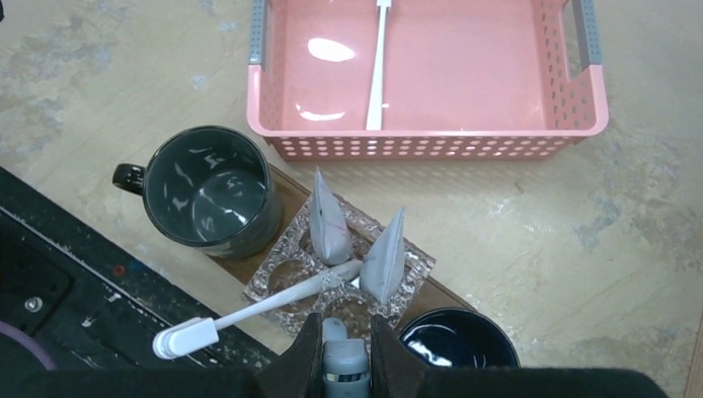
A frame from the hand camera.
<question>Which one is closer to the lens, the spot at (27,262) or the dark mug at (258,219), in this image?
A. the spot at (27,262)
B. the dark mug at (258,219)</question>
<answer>B</answer>
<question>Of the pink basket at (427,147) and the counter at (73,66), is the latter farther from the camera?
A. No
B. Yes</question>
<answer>B</answer>
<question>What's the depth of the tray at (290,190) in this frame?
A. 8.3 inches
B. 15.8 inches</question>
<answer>B</answer>
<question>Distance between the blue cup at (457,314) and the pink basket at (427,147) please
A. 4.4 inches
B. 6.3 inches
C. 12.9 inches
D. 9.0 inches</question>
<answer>B</answer>
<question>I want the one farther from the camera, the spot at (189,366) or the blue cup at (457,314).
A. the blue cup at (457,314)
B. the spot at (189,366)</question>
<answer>B</answer>
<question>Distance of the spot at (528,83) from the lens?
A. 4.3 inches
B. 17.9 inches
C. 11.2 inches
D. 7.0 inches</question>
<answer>B</answer>
